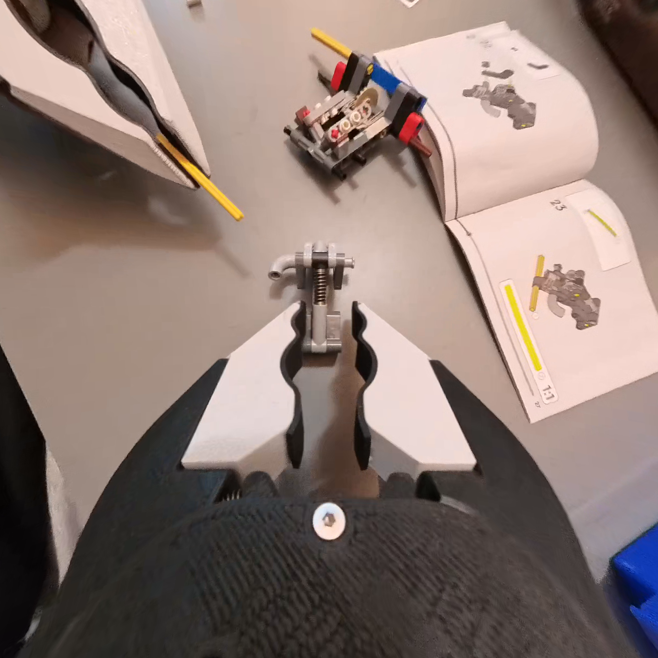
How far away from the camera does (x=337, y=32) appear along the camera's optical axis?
0.653 feet

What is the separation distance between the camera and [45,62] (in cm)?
10.2

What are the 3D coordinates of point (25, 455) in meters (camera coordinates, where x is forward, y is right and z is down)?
(0.185, -0.204, 0.085)

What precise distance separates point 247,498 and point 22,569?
24.1 centimetres

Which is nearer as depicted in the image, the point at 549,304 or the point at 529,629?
the point at 529,629

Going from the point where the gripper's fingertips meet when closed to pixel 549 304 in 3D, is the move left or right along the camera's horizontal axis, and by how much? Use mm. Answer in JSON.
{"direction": "right", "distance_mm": 137}

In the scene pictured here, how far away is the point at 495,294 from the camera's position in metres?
0.170

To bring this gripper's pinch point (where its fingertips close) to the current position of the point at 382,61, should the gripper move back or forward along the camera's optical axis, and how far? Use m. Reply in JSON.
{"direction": "forward", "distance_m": 0.039}

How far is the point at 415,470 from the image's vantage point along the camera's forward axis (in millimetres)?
63

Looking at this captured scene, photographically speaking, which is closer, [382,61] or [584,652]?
[584,652]

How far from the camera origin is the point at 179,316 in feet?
0.549

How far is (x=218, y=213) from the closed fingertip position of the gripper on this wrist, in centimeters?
9.6

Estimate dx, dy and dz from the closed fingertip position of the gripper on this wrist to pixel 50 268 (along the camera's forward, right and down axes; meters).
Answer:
(0.016, -0.169, -0.022)

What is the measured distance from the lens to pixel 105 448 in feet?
0.510

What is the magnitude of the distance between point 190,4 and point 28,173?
0.163 metres

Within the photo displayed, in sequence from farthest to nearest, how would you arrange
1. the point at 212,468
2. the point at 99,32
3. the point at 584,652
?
the point at 99,32 → the point at 212,468 → the point at 584,652

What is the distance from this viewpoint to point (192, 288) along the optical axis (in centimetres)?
17.0

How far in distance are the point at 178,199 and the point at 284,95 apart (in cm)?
10.3

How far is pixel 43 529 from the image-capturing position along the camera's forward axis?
18.8 cm

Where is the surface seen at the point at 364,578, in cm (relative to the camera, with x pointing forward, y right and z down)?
(4.3, 0.6, 3.9)

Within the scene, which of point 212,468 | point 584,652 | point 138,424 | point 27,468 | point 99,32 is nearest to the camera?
point 584,652

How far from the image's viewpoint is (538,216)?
17.6cm

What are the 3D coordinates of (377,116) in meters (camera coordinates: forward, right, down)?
(0.173, 0.030, -0.134)

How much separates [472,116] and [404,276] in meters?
0.104

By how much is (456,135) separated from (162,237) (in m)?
0.190

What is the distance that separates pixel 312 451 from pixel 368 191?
16.8cm

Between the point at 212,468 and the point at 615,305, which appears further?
the point at 615,305
